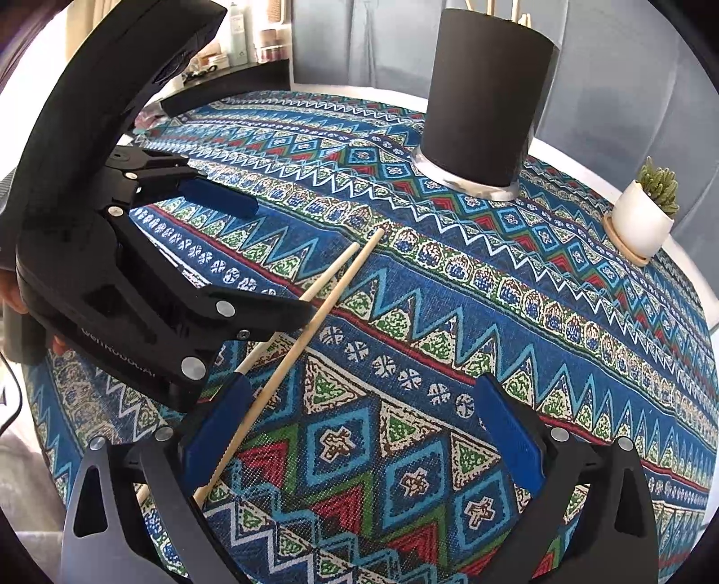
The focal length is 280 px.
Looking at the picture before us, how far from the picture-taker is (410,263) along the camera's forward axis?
165mm

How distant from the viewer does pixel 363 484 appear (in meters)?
0.094

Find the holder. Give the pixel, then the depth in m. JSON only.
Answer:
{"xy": [487, 90], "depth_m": 0.148}

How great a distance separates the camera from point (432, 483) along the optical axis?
9.4cm

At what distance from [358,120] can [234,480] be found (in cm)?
39.7

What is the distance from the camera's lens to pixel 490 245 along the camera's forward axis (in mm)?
178

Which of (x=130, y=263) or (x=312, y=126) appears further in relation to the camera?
(x=312, y=126)

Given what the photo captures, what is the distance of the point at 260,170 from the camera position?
0.229 metres

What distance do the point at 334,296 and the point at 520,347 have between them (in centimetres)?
10.7

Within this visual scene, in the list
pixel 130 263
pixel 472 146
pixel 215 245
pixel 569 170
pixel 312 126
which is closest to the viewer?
pixel 130 263

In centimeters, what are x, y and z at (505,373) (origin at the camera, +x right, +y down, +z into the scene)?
(7.5, 3.8, 12.4)

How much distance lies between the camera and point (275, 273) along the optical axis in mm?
155

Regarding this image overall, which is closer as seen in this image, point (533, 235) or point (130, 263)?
point (130, 263)

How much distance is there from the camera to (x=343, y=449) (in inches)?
4.05

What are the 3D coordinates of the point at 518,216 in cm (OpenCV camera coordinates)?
(14.1, -7.3, 20.8)

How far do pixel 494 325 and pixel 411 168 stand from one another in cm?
17.3

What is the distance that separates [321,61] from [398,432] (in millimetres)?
704

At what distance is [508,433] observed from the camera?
0.076m
